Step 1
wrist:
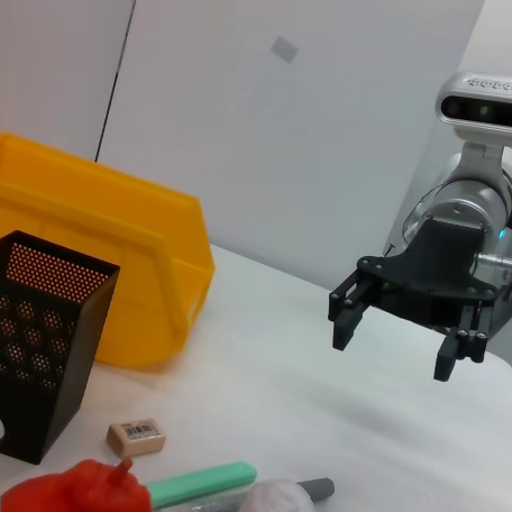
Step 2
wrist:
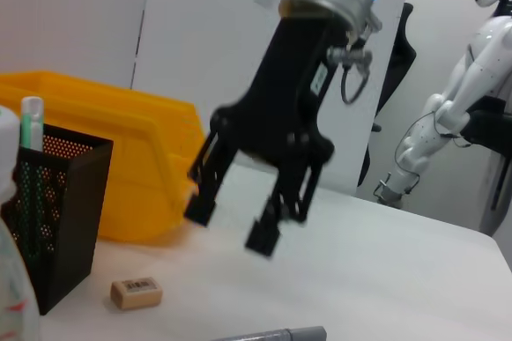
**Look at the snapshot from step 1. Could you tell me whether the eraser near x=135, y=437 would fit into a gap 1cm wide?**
no

